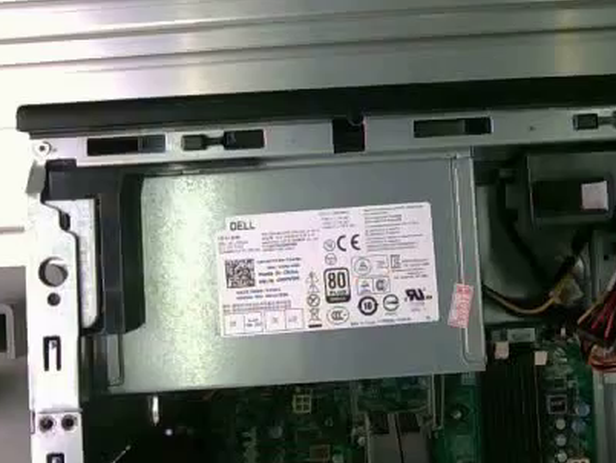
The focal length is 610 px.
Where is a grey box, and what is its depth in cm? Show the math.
Location: (176, 353)
Edge pixels: (144, 282), (477, 261)
Size in pixels = √((477 − 144)² + (282 − 261)²) = 334 px
Real size ≈ 11.9 cm
Distance = focal length × real size ÷ size in pixels = 610 × 11.9 ÷ 334 = 21.7 cm
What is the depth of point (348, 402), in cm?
35.2
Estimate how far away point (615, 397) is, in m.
0.369
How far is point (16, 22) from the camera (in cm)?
37.7
